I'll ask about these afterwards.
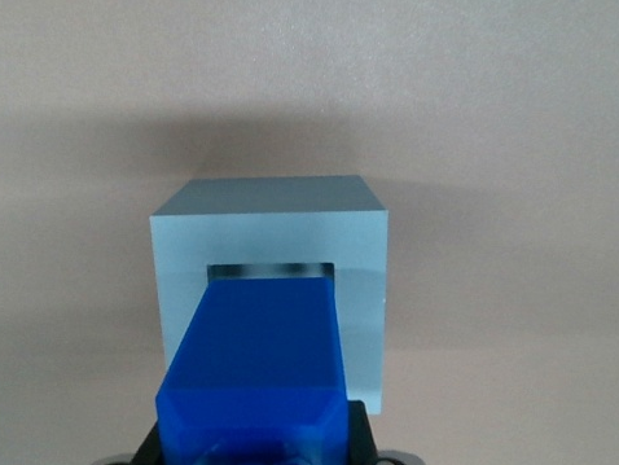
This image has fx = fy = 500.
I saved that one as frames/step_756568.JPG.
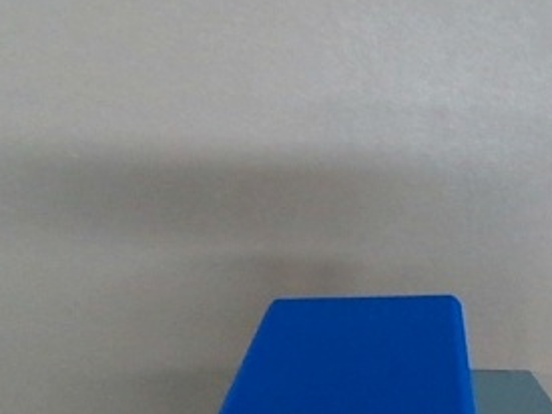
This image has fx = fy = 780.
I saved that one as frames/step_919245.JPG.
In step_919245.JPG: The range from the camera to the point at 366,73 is 308 millimeters.
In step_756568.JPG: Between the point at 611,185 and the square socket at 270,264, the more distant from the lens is the point at 611,185.
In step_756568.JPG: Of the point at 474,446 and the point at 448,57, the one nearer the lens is the point at 448,57.
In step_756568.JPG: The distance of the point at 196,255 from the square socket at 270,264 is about 29 millimeters.
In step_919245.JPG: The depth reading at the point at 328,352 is 157 millimeters.
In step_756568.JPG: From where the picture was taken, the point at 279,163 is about 262 millimeters away.
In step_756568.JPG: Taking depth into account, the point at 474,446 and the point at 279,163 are 216 millimeters apart.
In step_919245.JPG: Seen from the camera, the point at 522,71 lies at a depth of 302 millimeters.
